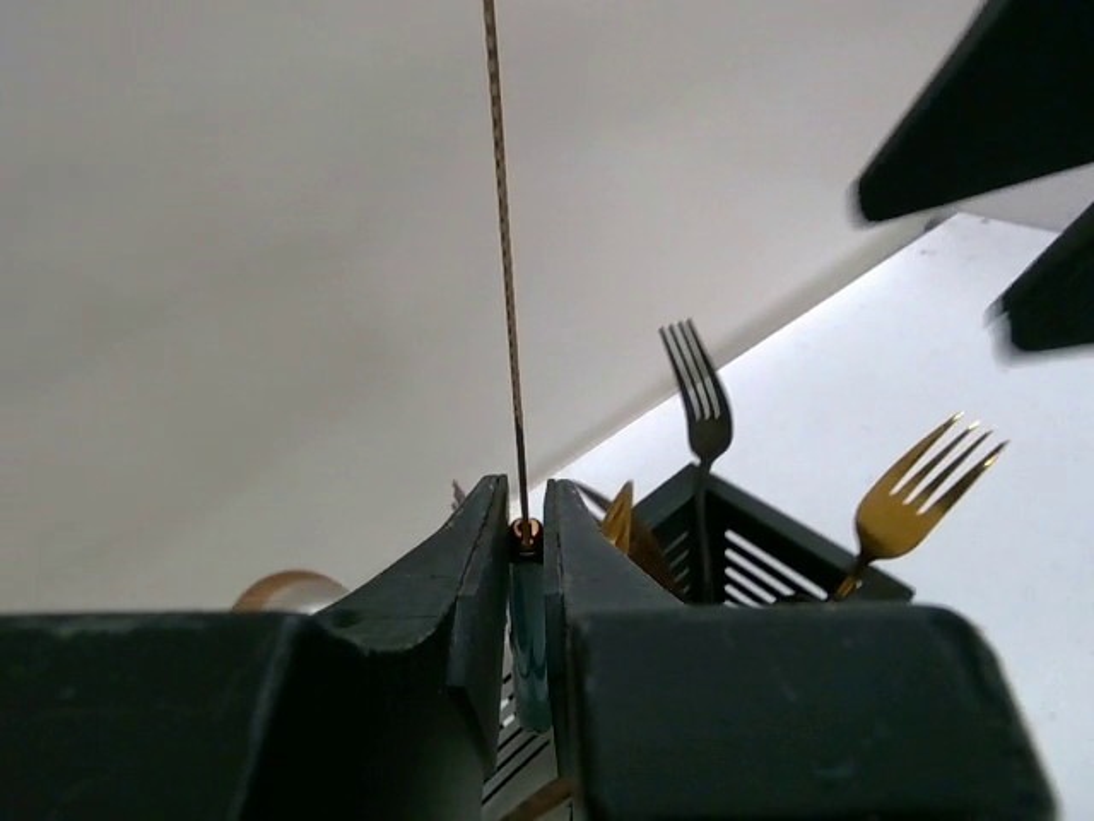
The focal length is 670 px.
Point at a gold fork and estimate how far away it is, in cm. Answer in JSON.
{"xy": [894, 520], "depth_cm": 23.4}
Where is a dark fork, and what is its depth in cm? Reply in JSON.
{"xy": [705, 397], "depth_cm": 29.5}
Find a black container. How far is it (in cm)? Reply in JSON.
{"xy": [776, 560], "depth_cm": 27.5}
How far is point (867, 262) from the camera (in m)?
0.683
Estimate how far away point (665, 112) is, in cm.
42.9
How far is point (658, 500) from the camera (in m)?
0.292
